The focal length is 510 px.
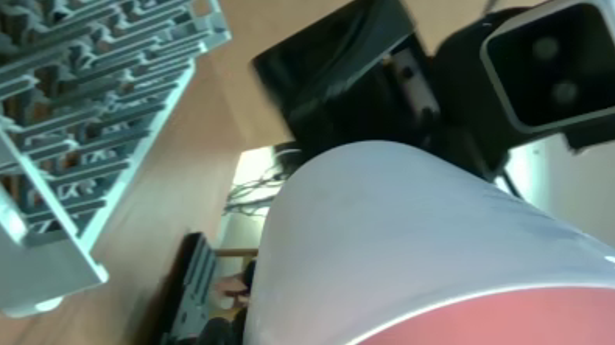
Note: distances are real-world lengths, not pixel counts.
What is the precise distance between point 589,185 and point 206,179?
3.836 metres

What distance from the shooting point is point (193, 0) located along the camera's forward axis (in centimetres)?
66.6

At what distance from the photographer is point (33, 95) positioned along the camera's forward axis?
416 millimetres

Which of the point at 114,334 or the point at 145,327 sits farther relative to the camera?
the point at 145,327

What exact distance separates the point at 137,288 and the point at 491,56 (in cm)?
46.2

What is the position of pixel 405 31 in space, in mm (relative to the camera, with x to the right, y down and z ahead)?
(36, -53, 196)

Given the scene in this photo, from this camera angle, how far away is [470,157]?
227mm

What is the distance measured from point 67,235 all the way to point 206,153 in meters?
0.506

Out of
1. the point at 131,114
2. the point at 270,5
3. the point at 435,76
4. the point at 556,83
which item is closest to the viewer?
the point at 556,83

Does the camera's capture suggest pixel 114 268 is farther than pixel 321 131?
Yes

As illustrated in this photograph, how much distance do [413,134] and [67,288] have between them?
0.267 meters

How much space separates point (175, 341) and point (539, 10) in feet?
1.623

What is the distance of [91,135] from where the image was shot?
0.510 metres

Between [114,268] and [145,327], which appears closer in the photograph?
[114,268]

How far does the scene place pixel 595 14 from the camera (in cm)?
18.8

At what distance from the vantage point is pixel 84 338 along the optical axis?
0.450 meters

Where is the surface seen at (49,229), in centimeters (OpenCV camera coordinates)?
(-17.6, 3.9, 32.3)

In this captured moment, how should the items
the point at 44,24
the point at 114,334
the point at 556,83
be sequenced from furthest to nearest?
the point at 114,334 > the point at 44,24 > the point at 556,83

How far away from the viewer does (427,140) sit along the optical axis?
229mm

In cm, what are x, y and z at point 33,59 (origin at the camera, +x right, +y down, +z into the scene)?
(-22.3, -9.2, 38.3)

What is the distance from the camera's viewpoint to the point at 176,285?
619mm

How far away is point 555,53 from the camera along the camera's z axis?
0.202 meters

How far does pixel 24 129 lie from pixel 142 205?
0.215 m
